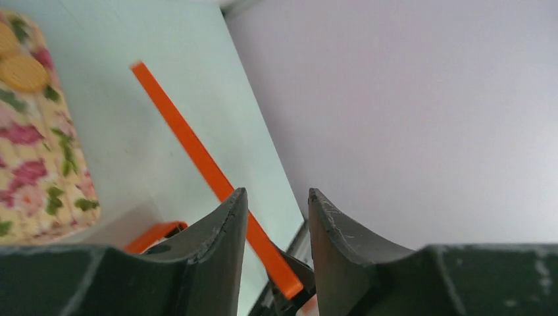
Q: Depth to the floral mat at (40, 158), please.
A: 0.36m
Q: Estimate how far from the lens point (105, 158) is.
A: 0.44m
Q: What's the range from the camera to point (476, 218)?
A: 0.77m
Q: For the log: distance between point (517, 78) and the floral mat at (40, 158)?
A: 0.89m
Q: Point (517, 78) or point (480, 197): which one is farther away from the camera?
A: point (480, 197)
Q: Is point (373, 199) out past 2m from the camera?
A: no
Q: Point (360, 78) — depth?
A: 0.76m
